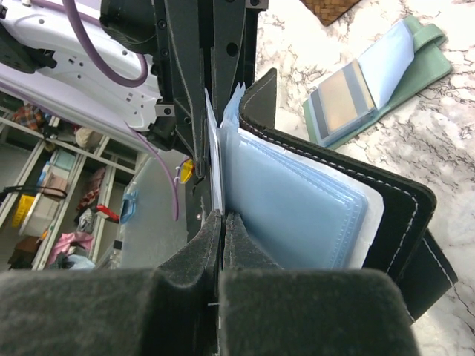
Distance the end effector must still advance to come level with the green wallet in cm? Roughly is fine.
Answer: 18 cm
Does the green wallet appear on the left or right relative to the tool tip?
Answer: right
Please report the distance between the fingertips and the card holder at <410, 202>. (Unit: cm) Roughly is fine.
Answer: 9 cm
